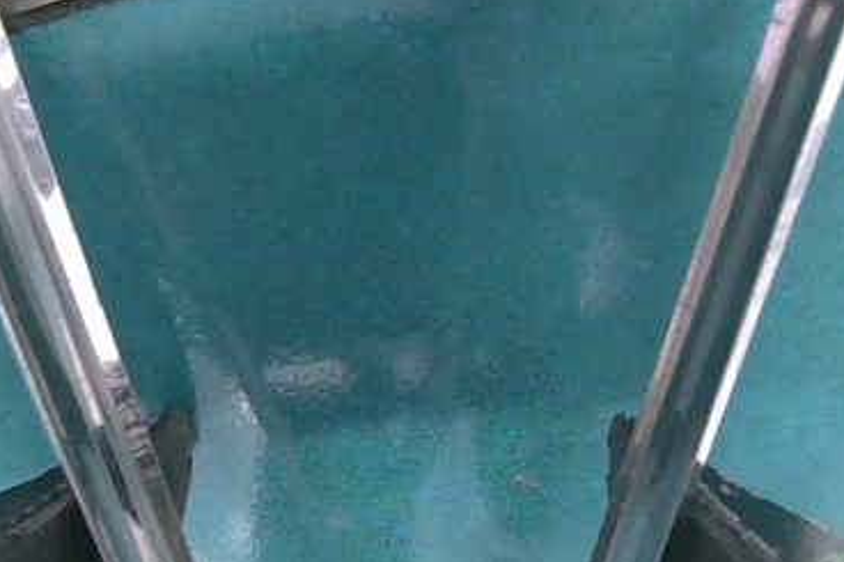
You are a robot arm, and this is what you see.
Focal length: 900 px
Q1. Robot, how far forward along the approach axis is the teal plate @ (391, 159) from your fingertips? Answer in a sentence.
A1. To be level with the teal plate @ (391, 159), the gripper must still advance 1.6 centimetres.

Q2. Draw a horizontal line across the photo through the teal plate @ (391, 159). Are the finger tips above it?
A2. No.

